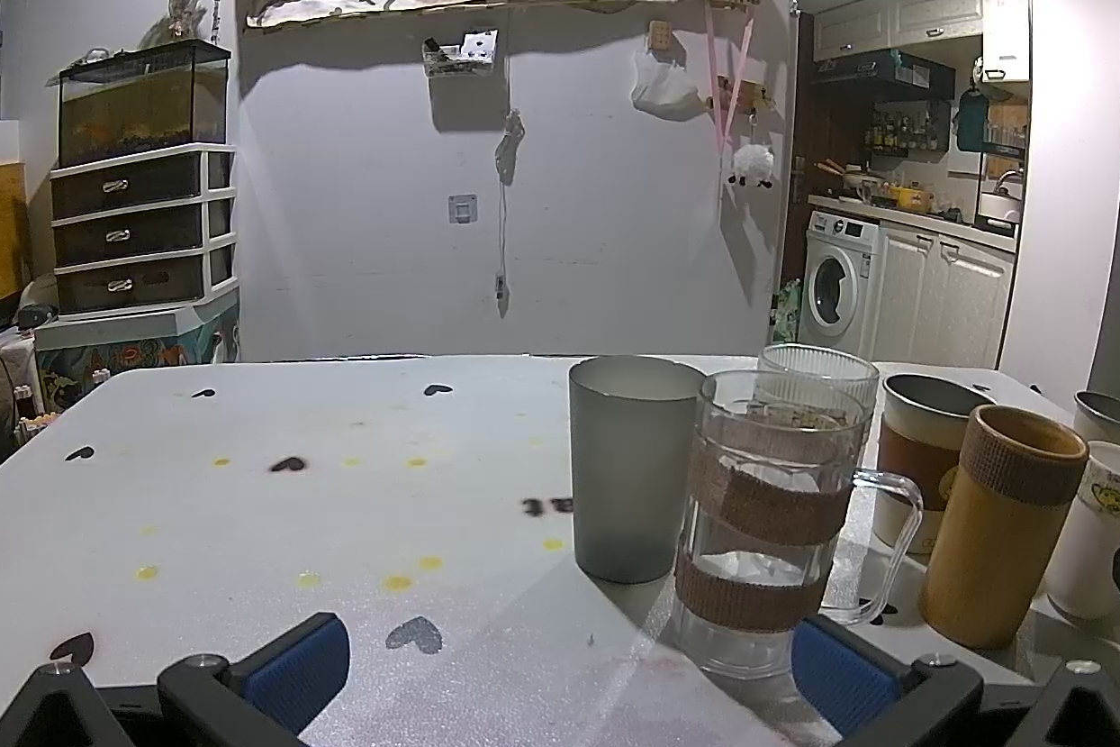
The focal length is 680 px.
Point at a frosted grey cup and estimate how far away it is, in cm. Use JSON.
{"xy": [629, 468], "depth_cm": 33.5}
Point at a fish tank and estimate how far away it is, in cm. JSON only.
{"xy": [143, 111], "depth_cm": 87.2}
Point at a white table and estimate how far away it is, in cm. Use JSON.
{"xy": [230, 526], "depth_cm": 39.9}
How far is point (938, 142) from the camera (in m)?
2.578
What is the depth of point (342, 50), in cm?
103.6
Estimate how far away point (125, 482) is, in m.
0.440
